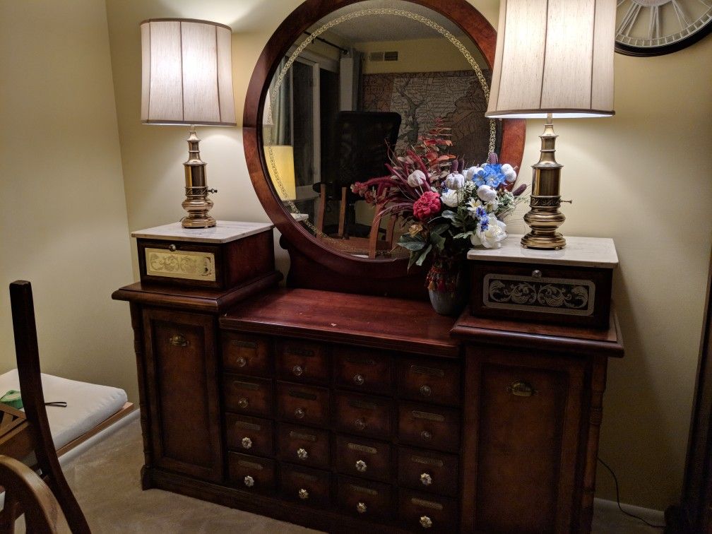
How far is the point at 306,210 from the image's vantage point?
83.4 inches

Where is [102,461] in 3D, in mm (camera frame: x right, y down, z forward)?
(-1051, 805, 2314)

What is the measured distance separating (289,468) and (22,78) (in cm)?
174

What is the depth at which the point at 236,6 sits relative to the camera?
2.10m

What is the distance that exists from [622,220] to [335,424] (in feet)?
3.70

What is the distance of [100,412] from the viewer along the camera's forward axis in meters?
2.19

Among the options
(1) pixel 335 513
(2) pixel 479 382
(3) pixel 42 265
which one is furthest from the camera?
(3) pixel 42 265

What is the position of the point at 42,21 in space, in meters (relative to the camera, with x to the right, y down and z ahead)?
(-1.20, -0.94, 2.14)

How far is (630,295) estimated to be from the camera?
1.82 m

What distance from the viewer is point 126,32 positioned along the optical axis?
235 centimetres

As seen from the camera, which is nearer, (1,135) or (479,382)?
(479,382)

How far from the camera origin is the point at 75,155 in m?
2.32

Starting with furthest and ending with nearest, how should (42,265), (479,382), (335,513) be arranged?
1. (42,265)
2. (335,513)
3. (479,382)

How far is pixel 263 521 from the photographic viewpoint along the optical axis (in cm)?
195

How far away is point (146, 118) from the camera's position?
193cm

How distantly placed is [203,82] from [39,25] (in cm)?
76

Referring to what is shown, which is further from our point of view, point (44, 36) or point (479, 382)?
point (44, 36)

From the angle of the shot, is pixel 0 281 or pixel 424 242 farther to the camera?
pixel 0 281

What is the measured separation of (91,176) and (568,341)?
79.2 inches

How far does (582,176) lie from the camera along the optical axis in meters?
1.80

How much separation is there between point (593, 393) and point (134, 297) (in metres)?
1.48

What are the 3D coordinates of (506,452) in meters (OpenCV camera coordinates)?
(0.43, 0.53, 1.60)

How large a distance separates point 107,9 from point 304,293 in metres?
1.48
